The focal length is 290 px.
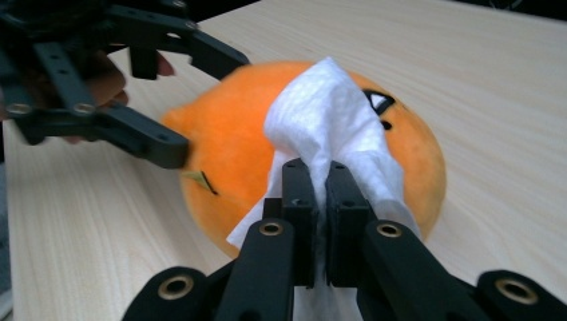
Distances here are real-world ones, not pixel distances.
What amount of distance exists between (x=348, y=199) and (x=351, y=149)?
0.037m

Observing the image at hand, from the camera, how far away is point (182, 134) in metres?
0.142

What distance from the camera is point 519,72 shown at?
0.294 m

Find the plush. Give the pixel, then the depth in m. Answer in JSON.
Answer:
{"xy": [228, 146], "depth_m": 0.114}

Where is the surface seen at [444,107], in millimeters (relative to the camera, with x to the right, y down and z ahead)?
(149, -48, 266)

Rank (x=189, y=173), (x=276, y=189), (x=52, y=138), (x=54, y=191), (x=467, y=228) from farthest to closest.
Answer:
(x=52, y=138), (x=54, y=191), (x=467, y=228), (x=189, y=173), (x=276, y=189)

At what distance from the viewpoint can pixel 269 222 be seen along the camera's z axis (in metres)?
0.070

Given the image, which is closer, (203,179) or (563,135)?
(203,179)

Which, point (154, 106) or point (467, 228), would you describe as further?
point (154, 106)

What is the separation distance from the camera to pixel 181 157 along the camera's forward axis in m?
0.130

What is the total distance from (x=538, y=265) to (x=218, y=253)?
0.186 metres

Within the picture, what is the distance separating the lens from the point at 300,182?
0.085 meters

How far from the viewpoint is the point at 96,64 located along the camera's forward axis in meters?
0.175

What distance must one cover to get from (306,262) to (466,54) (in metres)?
0.360

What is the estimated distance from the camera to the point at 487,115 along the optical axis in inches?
9.97

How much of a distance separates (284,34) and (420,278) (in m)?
0.425

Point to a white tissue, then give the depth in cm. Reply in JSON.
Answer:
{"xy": [334, 134], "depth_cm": 10.7}

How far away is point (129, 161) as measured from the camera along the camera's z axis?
0.853 ft

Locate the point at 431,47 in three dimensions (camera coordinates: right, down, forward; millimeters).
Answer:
(180, -137, 350)
